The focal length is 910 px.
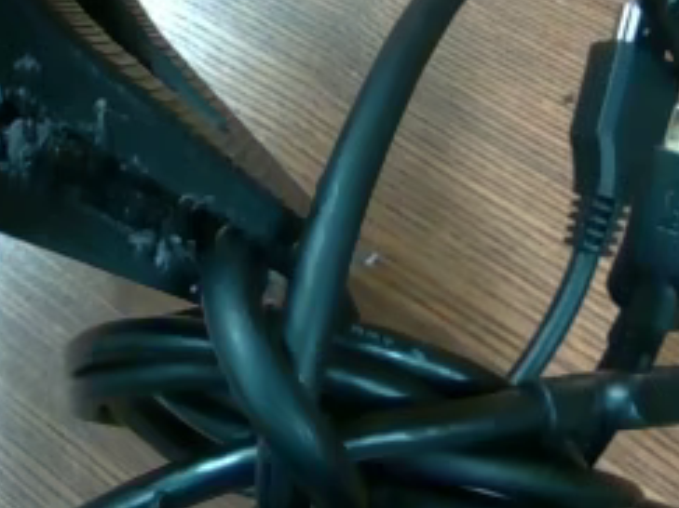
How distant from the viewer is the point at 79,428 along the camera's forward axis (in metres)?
0.244

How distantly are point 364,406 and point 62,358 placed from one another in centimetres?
15.6

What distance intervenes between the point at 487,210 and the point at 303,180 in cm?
5.2

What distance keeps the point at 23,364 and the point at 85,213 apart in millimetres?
174

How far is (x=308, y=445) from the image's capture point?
97 millimetres

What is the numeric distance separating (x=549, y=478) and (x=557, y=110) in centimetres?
16.0

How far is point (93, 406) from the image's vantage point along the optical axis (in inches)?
5.24

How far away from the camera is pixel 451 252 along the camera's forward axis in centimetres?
24.8

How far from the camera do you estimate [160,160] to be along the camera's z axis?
9.1cm

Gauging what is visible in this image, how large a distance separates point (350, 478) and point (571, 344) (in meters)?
0.150

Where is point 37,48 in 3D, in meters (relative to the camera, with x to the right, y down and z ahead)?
(-0.028, -0.019, 0.082)

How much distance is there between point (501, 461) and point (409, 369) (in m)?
0.016

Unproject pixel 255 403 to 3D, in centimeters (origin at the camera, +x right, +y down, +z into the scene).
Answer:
(-0.9, 1.6, 9.6)

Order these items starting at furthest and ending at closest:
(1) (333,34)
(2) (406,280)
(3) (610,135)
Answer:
(1) (333,34)
(2) (406,280)
(3) (610,135)

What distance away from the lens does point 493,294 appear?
244 millimetres

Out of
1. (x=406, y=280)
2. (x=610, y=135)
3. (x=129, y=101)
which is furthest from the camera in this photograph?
(x=406, y=280)

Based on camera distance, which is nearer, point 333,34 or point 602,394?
point 602,394

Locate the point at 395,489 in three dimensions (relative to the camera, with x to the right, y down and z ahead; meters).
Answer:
(0.007, 0.029, 0.114)

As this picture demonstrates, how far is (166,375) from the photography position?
0.121 m

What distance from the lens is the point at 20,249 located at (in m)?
0.259

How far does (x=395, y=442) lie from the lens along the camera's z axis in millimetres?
112

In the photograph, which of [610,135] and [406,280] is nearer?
[610,135]

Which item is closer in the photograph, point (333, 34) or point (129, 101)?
point (129, 101)
